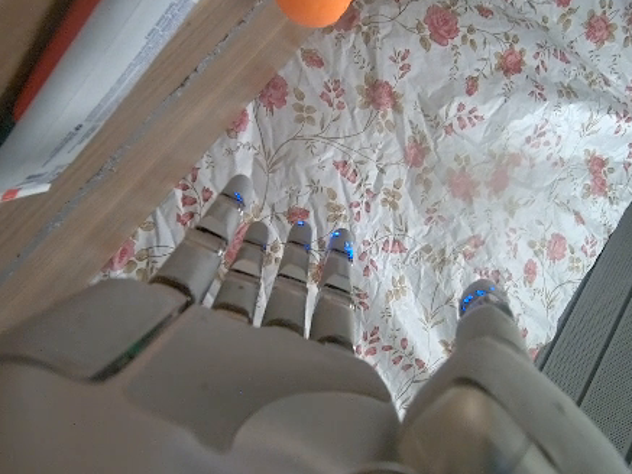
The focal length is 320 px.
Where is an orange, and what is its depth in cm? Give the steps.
Position in the image: (314, 2)
Edges: (278, 4), (347, 4)
Size in pixels = 347 - 278 = 69 px
True size ≈ 5.8 cm
Distance = focal length × true size / size in pixels = 320 × 5.8 / 69 = 26.9 cm
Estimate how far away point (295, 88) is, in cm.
59.3
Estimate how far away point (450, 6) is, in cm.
66.7
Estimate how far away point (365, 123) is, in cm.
62.1
